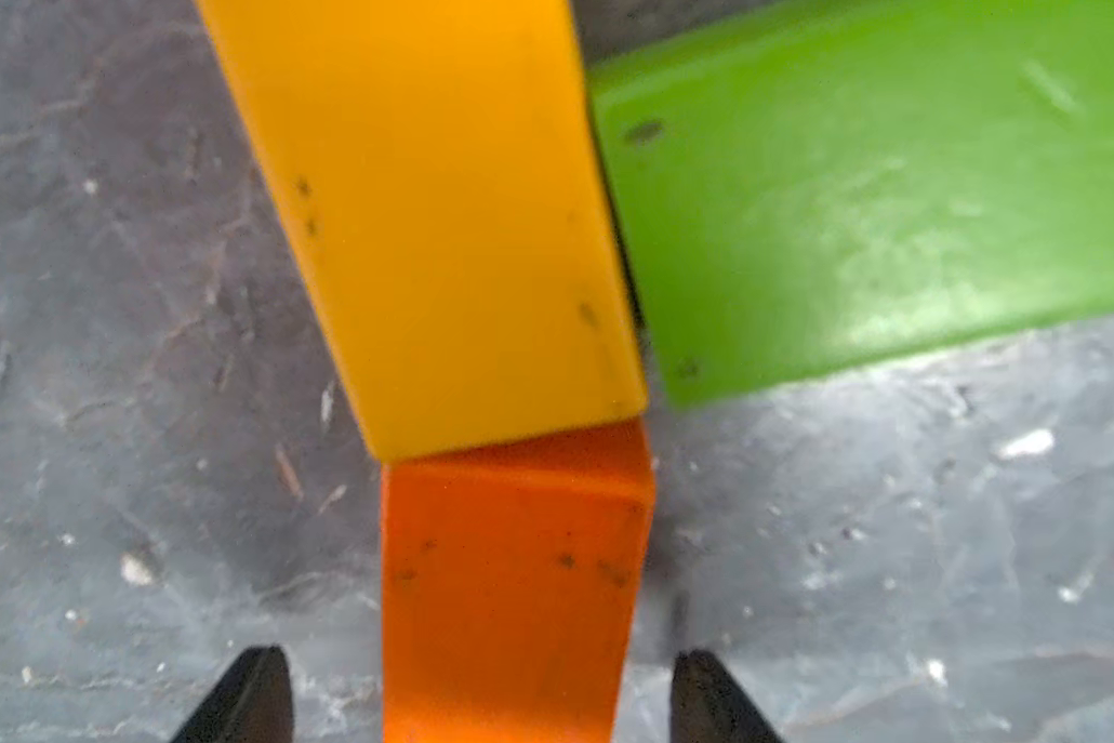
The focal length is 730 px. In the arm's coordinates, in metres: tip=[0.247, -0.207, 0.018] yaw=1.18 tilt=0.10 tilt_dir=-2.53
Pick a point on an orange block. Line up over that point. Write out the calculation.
Orange block: at (504, 666)
Spot straight below the gripper: (472, 693)
Error right in the picture: about 0.005 m
Error up in the picture: about 0.015 m
Picture right, in the arm's axes = (cos(yaw), sin(yaw)) = (cos(1.18), sin(1.18)) = (0.381, 0.925)
Picture up, in the arm's axes = (-sin(yaw), cos(yaw)) = (-0.925, 0.381)
Move = error right * picture right + error up * picture up = 0.005 * (0.381, 0.925) + 0.015 * (-0.925, 0.381) = (-0.012, 0.010) m
Goal = tip + move = (0.247, -0.207) + (-0.012, 0.010) = (0.235, -0.197) m
Length of the move = sqrt((-0.012)^2 + 0.010^2) = 0.016 m
Already lined up (within 0.02 m)? 0.016 < 0.02, so yes
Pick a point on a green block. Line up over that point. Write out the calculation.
Green block: at (1053, 104)
Spot straight below the gripper: (472, 693)
Error right in the picture: about 0.045 m
Error up in the picture: about 0.074 m
Picture right, in the arm's axes = (cos(yaw), sin(yaw)) = (cos(1.18), sin(1.18)) = (0.381, 0.925)
Picture up, in the arm's axes = (-sin(yaw), cos(yaw)) = (-0.925, 0.381)
Move = error right * picture right + error up * picture up = 0.045 * (0.381, 0.925) + 0.074 * (-0.925, 0.381) = (-0.051, 0.070) m
Goal = tip + move = (0.247, -0.207) + (-0.051, 0.070) = (0.196, -0.137) m
Length of the move = sqrt((-0.051)^2 + 0.070^2) = 0.087 m
Already lined up (within 0.02 m)? 0.087 >= 0.02, so no
